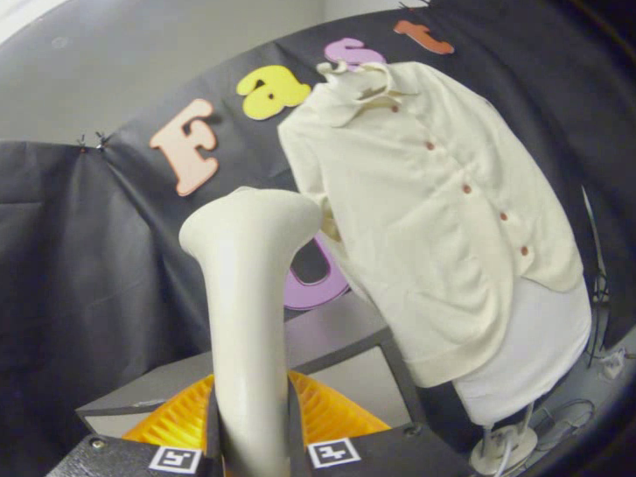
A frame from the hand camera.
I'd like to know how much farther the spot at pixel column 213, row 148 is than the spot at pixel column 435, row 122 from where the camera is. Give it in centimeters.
35.7 centimetres
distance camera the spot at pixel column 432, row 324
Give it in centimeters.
38.1 centimetres
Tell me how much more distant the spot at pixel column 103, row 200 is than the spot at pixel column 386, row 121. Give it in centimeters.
26.5 centimetres
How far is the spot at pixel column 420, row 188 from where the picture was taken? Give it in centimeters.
42.9 centimetres
